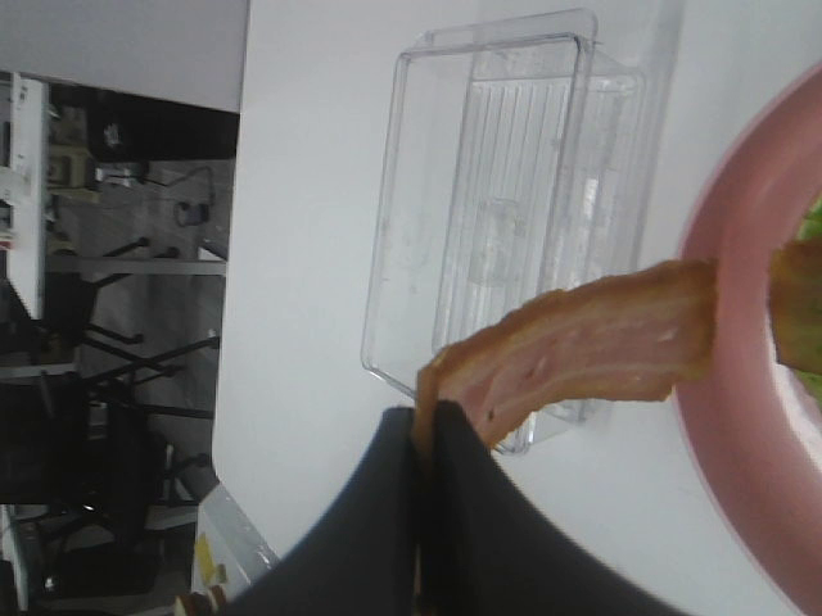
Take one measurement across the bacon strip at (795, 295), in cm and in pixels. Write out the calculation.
Actual size ≈ 4.2 cm
Edges: (795, 241), (795, 368)
Size in pixels = 368 - 241 = 127 px
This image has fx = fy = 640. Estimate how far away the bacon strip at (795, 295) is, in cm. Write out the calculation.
Distance from the camera = focal length × actual size / size in pixels = 640 × 4.2 / 127 = 21.2 cm
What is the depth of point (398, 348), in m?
0.41
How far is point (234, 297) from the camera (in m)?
0.67
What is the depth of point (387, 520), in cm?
8.0
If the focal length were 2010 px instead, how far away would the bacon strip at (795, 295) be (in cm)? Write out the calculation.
Distance from the camera = focal length × actual size / size in pixels = 2010 × 4.2 / 127 = 66.5 cm
